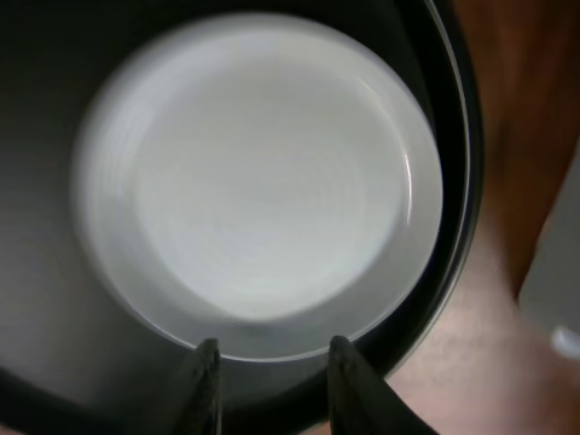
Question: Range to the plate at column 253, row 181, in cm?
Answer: roughly 22.5 centimeters

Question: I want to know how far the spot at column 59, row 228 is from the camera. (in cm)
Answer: roughly 22.9 centimeters

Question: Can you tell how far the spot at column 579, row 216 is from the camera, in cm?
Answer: roughly 22.9 centimeters

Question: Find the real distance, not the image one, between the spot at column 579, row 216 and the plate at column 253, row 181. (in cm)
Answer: roughly 19.0 centimeters

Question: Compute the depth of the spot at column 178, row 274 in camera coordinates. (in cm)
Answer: roughly 24.0 centimeters

